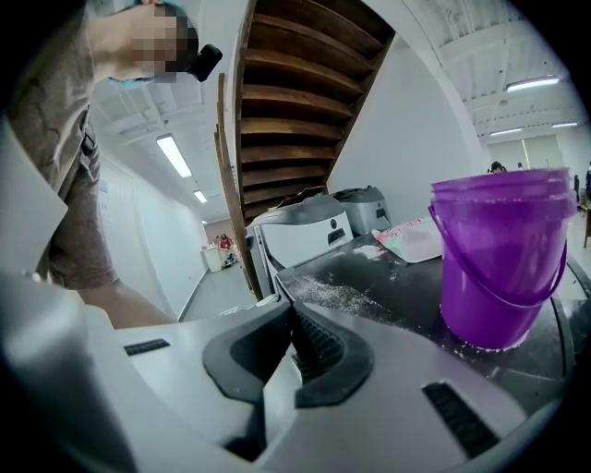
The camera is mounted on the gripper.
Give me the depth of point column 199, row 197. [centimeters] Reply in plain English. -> 335.8 centimetres from the camera.
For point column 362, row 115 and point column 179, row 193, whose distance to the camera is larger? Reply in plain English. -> Point column 179, row 193.
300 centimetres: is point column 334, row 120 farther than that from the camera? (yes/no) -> No.
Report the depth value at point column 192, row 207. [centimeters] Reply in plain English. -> Somewhere near 391.6 centimetres.
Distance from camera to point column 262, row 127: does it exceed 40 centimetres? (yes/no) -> Yes.
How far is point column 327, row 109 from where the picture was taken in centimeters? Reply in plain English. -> 100.9 centimetres, roughly.
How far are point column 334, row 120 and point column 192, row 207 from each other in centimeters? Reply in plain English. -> I'd say 466.0 centimetres.
